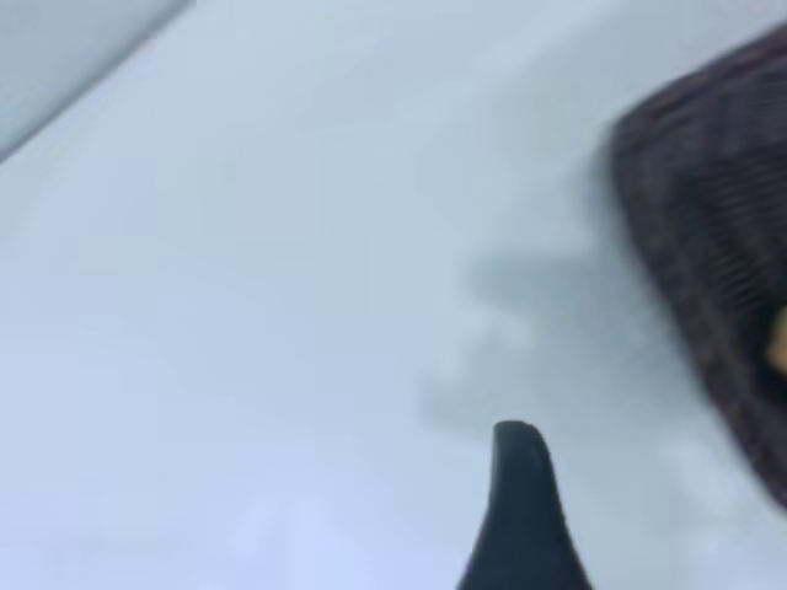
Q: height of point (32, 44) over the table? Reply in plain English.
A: It's 3.2 centimeters up.
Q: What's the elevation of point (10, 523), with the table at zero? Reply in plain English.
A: Its height is 0.0 centimeters.
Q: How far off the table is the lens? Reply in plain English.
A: It's 44.1 centimeters up.
